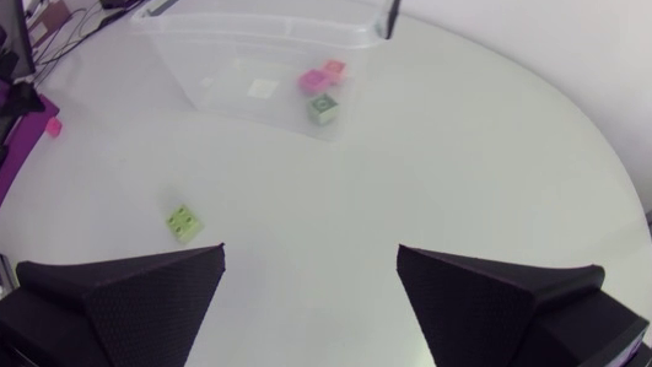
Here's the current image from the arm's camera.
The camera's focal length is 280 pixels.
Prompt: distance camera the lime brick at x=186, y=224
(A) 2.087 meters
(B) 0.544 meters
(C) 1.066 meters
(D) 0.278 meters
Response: D

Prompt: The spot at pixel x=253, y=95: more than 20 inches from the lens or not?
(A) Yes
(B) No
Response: B

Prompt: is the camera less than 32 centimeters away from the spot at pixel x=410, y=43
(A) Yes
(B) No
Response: B

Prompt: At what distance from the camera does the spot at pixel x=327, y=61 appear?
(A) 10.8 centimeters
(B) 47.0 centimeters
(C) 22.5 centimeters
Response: C

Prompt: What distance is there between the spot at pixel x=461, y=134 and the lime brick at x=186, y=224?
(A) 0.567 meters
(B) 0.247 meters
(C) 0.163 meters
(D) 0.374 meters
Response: D

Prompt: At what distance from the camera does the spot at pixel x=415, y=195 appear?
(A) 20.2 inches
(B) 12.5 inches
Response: B

